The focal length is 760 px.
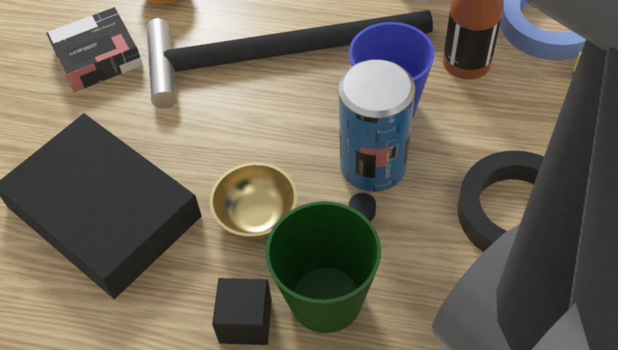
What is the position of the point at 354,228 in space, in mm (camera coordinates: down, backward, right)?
(45, -634, 38)

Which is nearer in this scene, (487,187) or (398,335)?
(398,335)

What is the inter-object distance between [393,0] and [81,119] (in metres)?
0.382

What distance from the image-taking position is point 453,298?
0.480m

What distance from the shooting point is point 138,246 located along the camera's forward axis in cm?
66.9

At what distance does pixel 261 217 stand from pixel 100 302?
6.47 inches

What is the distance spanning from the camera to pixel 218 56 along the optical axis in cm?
82.3

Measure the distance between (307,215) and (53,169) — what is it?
0.260 meters

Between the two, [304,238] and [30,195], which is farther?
[30,195]

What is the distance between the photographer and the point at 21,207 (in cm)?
69.9

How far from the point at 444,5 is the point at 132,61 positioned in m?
0.362

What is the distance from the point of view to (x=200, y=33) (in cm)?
87.1

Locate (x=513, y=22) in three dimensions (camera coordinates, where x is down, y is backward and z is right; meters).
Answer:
(-0.166, -0.827, 0.222)

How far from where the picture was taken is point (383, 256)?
69.7 cm

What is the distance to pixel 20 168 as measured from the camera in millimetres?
725

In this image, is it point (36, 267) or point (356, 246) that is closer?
point (356, 246)

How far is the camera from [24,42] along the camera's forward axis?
876mm
